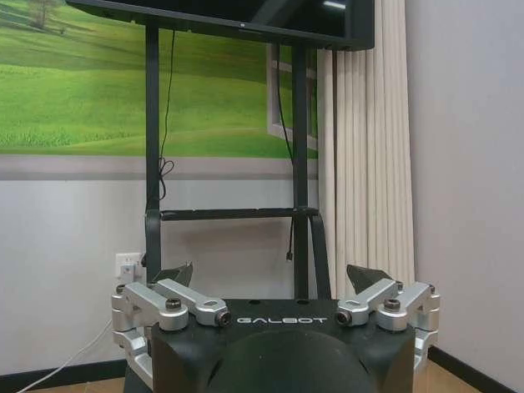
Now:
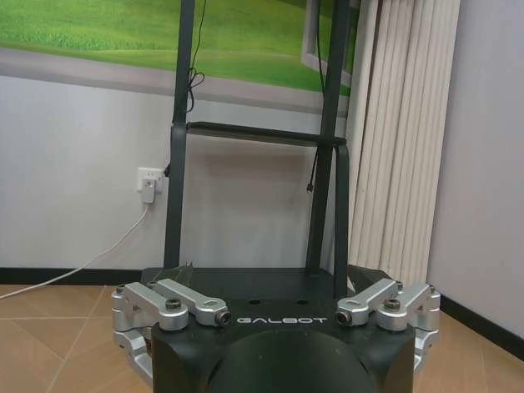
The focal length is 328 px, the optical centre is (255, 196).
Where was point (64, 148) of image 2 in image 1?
[38, 244]
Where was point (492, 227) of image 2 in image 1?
[470, 278]
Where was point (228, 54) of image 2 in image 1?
[196, 134]
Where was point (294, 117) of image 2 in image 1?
[267, 185]
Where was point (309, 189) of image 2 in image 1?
[288, 258]
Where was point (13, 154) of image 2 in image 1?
out of view
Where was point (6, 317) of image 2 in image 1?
out of view
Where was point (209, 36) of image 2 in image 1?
[176, 119]
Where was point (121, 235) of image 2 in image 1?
[102, 326]
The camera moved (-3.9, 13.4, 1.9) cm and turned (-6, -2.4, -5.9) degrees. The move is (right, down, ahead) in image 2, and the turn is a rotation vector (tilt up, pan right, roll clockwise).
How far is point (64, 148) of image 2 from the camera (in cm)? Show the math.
In image 1: (38, 244)
Lens distortion: small
Without the rotation = (38, 244) rotated by (6, 2.4, 5.9) degrees = (57, 188)
Parallax in y = 188 - 148 = 40 px
Pixels from centre = 188 - 196 = -8 px
Depth = (focal length * move down - pixels from centre * move ahead) / parallax = (328 * 13.4 - (-8) * 1.9) / 40 = (4395.2 - (-15.2)) / 40 = 4410.4 / 40 = 110.3 cm
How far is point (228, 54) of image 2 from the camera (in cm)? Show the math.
In image 1: (196, 134)
Lens distortion: small
Without the rotation = (196, 134) rotated by (6, 2.4, 5.9) degrees = (217, 93)
Parallax in y = 93 - 54 = 39 px
Pixels from centre = 93 - 196 = -103 px
Depth = (focal length * move down - pixels from centre * move ahead) / parallax = (328 * 13.4 - (-103) * 1.9) / 39 = (4395.2 - (-195.7)) / 39 = 4590.9 / 39 = 117.7 cm
